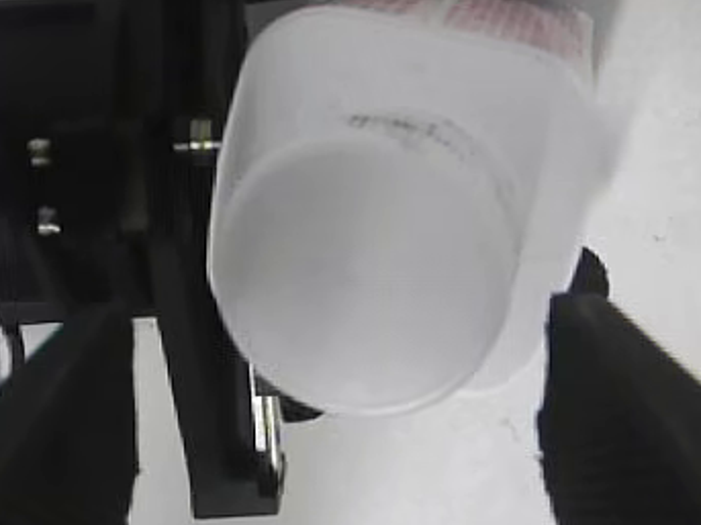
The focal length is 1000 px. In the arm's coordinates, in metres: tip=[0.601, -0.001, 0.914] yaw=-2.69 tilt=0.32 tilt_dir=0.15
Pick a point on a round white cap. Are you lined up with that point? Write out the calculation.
Round white cap: pixel (358, 272)
Where the gripper would land: (356, 344)
Offset right in the picture ≈ -0.001 m
Offset up in the picture ≈ 0.010 m
Picture right, in the arm's axes = (cos(yaw), sin(yaw)) = (cos(-2.69), sin(-2.69)) = (-0.900, -0.436)
Picture up, in the arm's axes = (-sin(yaw), cos(yaw)) = (0.436, -0.900)
Move = offset right × picture right + offset up × picture up = -0.001 × (-0.900, -0.436) + 0.010 × (0.436, -0.900) = (0.005, -0.009) m
Target = tip + move = (0.601, -0.001) + (0.005, -0.009) = (0.606, -0.010) m
Length of the move = √(0.005² + (-0.009)²) = 0.010 m
Lined up (within 0.02 m)? 0.010 < 0.02, so yes
